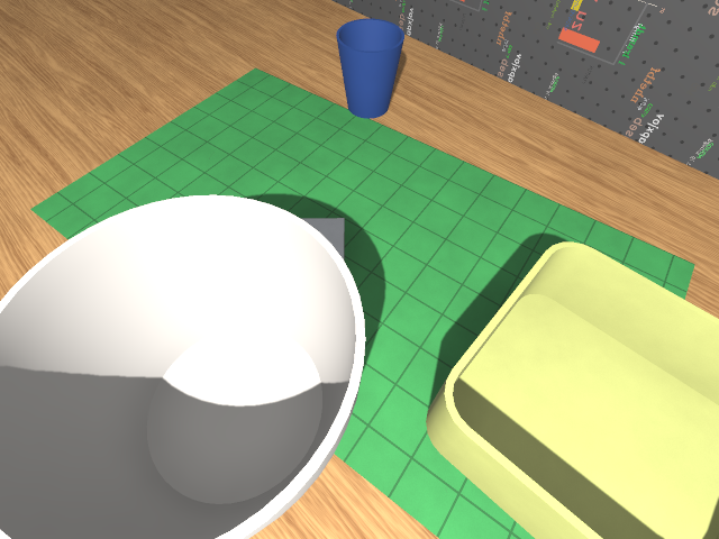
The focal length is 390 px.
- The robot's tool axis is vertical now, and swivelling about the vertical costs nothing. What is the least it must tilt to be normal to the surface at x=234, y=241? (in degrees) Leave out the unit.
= 82
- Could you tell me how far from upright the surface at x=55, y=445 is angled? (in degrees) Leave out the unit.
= 11
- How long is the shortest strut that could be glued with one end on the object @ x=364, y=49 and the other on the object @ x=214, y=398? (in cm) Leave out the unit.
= 25.8
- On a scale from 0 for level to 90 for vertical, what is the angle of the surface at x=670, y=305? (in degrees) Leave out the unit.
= 89
